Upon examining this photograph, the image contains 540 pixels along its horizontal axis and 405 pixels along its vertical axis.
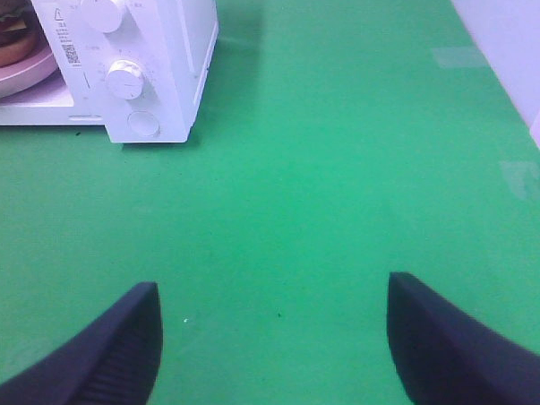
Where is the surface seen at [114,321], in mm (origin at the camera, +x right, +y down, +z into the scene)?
(-32, 25, 94)

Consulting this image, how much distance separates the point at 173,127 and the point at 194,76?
3.29 inches

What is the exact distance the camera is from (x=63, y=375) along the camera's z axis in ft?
0.246

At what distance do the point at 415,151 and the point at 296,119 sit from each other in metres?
0.152

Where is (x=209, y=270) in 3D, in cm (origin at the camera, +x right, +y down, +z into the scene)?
(-5.8, 6.4, 42.5)

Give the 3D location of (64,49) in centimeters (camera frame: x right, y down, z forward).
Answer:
(-20.3, -15.2, 44.3)

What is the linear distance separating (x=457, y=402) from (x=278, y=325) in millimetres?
307

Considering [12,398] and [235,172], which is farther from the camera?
[235,172]

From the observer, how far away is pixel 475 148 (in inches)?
20.81

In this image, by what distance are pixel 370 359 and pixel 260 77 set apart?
42.8cm

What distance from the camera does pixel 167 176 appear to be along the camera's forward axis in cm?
51.2

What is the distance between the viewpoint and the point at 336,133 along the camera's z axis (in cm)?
55.4

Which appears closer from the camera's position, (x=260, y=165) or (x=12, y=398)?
(x=12, y=398)

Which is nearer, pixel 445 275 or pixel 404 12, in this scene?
pixel 445 275

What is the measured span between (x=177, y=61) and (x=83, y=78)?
99 millimetres

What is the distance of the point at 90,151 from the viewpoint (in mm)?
546

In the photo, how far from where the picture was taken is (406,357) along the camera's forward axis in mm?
111

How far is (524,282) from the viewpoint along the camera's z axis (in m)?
0.405

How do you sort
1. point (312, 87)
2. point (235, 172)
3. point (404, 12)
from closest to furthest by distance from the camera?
point (235, 172) → point (312, 87) → point (404, 12)

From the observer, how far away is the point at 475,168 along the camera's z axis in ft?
1.658

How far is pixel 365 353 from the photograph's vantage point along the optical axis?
14.40 inches

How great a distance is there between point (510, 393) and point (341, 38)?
71.6 cm

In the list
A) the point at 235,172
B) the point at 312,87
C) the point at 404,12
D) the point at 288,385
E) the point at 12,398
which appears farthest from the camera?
the point at 404,12
